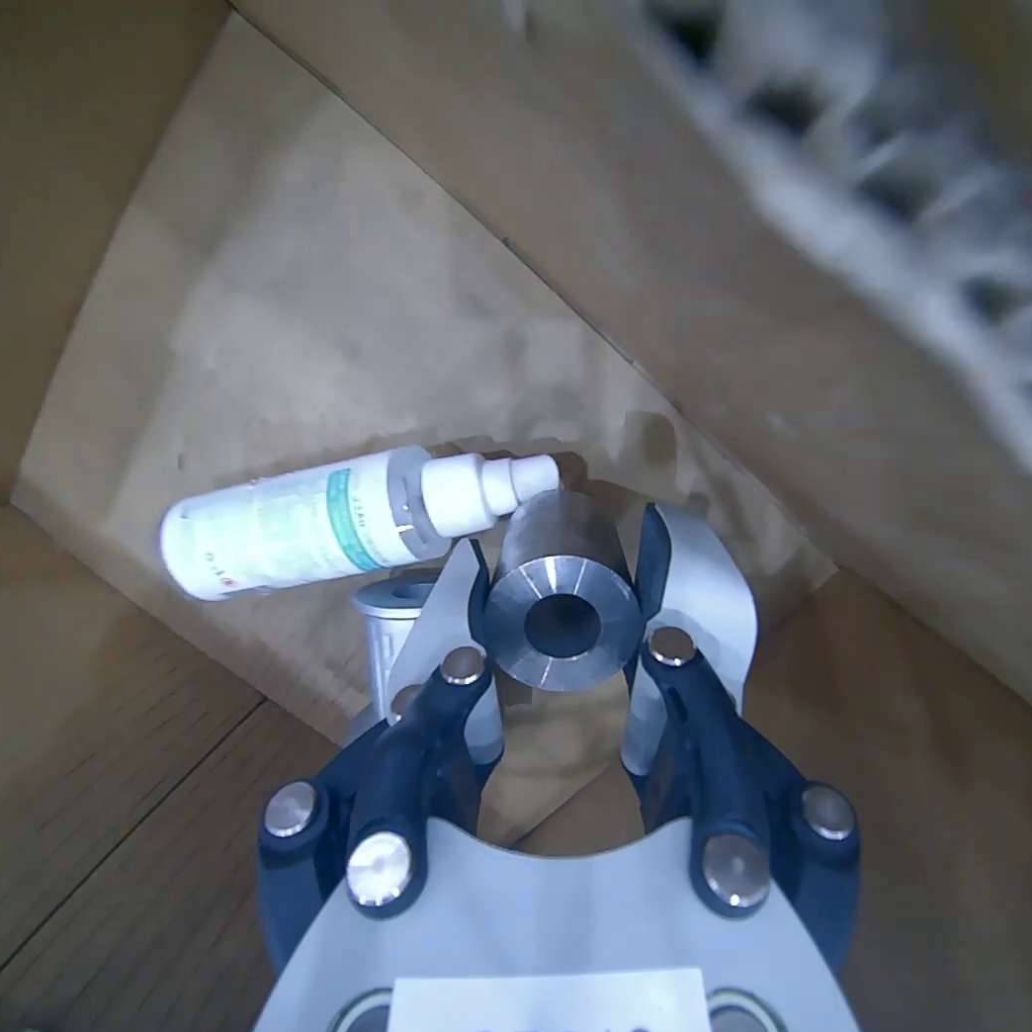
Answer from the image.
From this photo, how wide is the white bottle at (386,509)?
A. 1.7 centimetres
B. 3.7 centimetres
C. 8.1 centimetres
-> B. 3.7 centimetres
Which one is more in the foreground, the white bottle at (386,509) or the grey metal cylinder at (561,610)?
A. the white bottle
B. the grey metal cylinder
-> B. the grey metal cylinder
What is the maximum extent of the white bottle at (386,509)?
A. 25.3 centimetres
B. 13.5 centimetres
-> B. 13.5 centimetres
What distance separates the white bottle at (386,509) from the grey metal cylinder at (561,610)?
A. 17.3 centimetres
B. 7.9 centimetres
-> B. 7.9 centimetres
